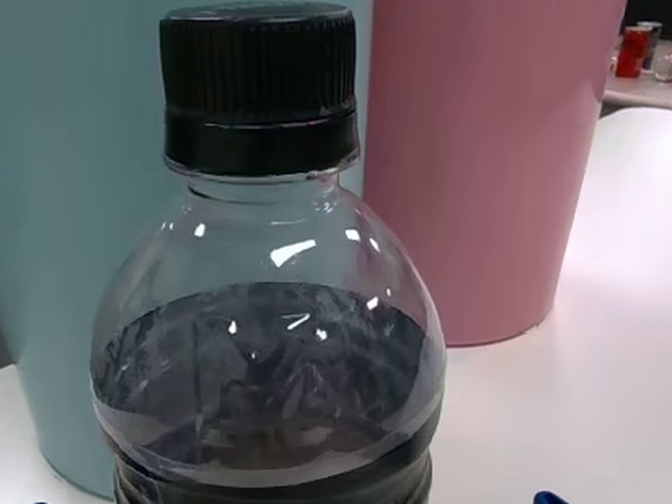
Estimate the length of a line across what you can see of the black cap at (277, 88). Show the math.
Actual size ~ 2.9 cm
Edges: (165, 92), (352, 87)
Size in the image = sqrt((352 - 165)**2 + (92 - 87)**2) = 187 px
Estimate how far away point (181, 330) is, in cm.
10.2
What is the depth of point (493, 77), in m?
0.27
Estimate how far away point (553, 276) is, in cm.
36.0
